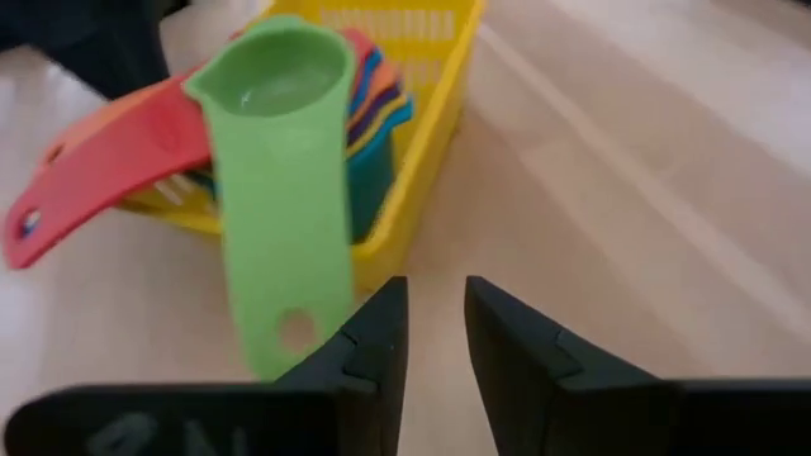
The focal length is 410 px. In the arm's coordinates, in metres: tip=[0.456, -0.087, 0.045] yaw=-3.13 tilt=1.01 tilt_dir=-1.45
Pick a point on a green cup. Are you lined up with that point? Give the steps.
Green cup: at (285, 165)
Going straight down, the gripper lands at: (459, 362)
Offset right in the picture ≈ -0.038 m
Offset up in the picture ≈ 0.029 m
Picture right, in the arm's axes = (cos(yaw), sin(yaw)) = (cos(-3.13), sin(-3.13)) = (-1.000, -0.012)
Picture up, in the arm's axes = (-sin(yaw), cos(yaw)) = (0.012, -1.000)
Move = offset right · picture right + offset up · picture up = -0.038 · (-1.000, -0.012) + 0.029 · (0.012, -1.000) = (0.038, -0.029) m
New position = tip + move = (0.456, -0.087) + (0.038, -0.029) = (0.494, -0.116) m
Length of the move = √(0.038² + (-0.029)²) = 0.048 m
Lined up (within 0.02 m)? 0.048 ≥ 0.02, so no
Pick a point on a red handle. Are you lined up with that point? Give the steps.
Red handle: at (103, 165)
Going straight down, the gripper lands at: (459, 362)
Offset right in the picture ≈ -0.099 m
Offset up in the picture ≈ 0.039 m
Picture right, in the arm's axes = (cos(yaw), sin(yaw)) = (cos(-3.13), sin(-3.13)) = (-1.000, -0.012)
Picture up, in the arm's axes = (-sin(yaw), cos(yaw)) = (0.012, -1.000)
Move = offset right · picture right + offset up · picture up = -0.099 · (-1.000, -0.012) + 0.039 · (0.012, -1.000) = (0.099, -0.038) m
New position = tip + move = (0.456, -0.087) + (0.099, -0.038) = (0.555, -0.125) m
Length of the move = √(0.099² + (-0.038)²) = 0.106 m
Lined up (within 0.02 m)? 0.106 ≥ 0.02, so no
